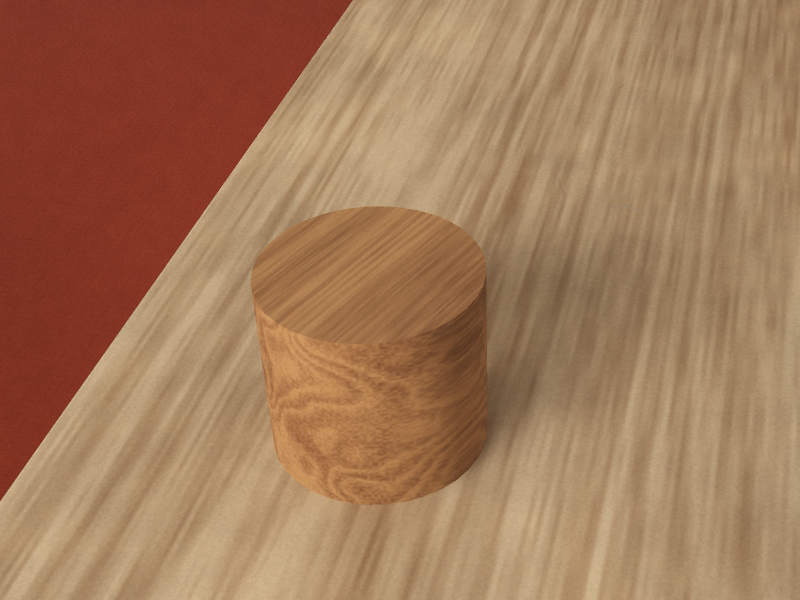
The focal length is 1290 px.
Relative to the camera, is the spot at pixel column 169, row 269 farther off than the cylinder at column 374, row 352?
yes
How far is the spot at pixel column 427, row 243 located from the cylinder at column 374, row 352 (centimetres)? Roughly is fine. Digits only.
4
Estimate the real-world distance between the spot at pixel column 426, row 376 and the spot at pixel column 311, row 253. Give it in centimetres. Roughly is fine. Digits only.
4
